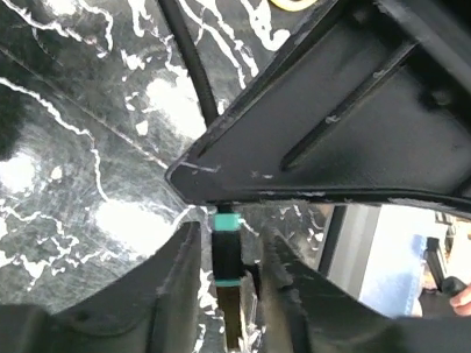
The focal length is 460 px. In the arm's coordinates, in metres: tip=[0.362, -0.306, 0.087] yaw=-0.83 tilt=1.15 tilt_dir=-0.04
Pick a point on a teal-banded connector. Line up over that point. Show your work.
Teal-banded connector: pixel (227, 235)
Spot straight below the gripper: (84, 208)
Gap right in the picture ≈ -0.008 m (measured parallel to the ground, though from here the point appears right of the landing spot)
Gap up in the picture ≈ 0.003 m
Picture right, in the arm's axes = (cos(yaw), sin(yaw)) = (cos(-0.83), sin(-0.83)) = (0.675, -0.738)
Picture up, in the arm's axes = (-sin(yaw), cos(yaw)) = (0.738, 0.675)
Move = gap right × picture right + gap up × picture up = -0.008 × (0.675, -0.738) + 0.003 × (0.738, 0.675) = (-0.003, 0.008) m
Target = tip + move = (0.362, -0.306) + (-0.003, 0.008) = (0.359, -0.298) m
Distance to move = √((-0.003)² + 0.008²) = 0.009 m
Lined up before the move (within 0.02 m)? 0.009 < 0.02, so yes
